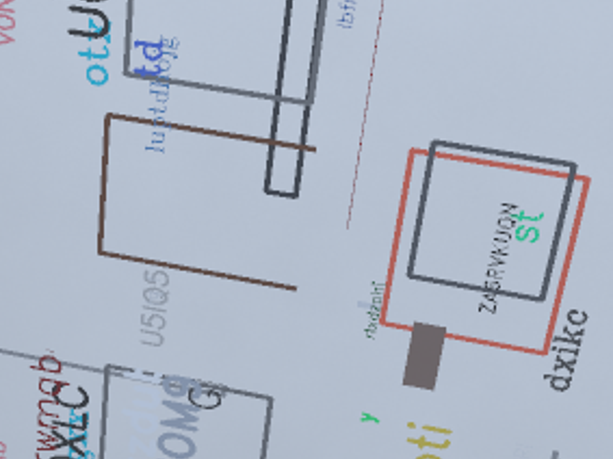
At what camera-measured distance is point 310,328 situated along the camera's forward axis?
318mm

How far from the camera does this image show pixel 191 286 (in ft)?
1.041

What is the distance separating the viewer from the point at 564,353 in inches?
12.27

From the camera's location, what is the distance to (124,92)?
298 millimetres

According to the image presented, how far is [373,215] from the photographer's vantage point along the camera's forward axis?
303 millimetres

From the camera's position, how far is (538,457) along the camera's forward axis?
32.5 cm
